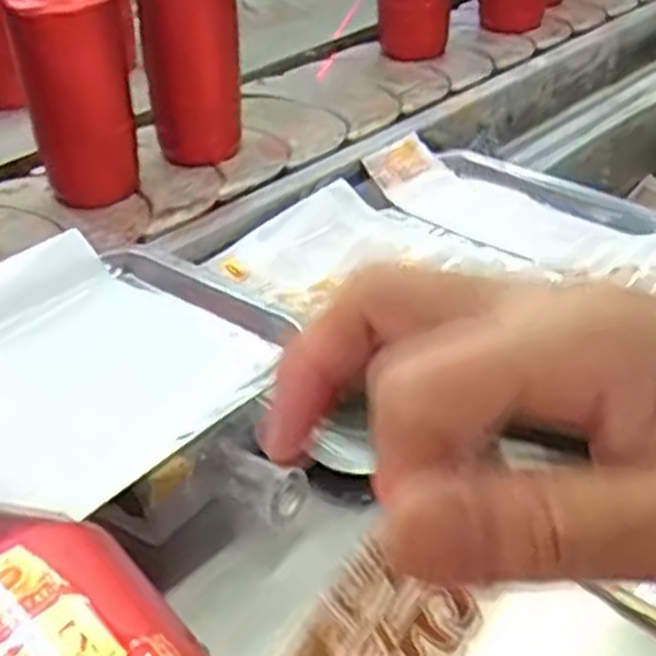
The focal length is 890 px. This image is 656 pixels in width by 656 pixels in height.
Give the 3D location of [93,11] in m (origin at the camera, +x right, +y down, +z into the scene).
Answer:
(-0.173, -0.233, 0.646)

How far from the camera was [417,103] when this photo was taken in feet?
2.765

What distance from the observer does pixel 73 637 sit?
25.4 cm

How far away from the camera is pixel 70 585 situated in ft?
0.875

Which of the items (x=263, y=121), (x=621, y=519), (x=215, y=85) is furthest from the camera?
(x=263, y=121)

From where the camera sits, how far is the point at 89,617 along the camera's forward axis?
10.19 inches

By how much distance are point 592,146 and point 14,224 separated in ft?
1.741

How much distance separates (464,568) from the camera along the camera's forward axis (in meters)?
0.163

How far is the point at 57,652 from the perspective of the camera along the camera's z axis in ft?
0.822

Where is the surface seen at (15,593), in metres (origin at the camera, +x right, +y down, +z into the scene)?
(-0.091, 0.077, 0.261)

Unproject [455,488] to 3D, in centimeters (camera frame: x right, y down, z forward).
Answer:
(2.3, 2.9, 16.5)

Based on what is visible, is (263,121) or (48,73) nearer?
(48,73)

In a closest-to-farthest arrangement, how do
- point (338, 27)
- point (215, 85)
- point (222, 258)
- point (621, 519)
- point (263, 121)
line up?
point (621, 519)
point (222, 258)
point (215, 85)
point (263, 121)
point (338, 27)

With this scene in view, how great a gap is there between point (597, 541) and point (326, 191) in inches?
22.91

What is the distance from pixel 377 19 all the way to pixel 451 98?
0.204m

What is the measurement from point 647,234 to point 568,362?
55.5cm

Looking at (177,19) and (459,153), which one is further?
(459,153)

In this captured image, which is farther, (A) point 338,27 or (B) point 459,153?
(A) point 338,27

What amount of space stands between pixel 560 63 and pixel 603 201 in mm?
260

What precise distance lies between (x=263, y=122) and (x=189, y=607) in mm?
527

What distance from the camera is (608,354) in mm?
163

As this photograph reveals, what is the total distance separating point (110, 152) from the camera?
0.708 metres

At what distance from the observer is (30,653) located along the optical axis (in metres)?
0.249
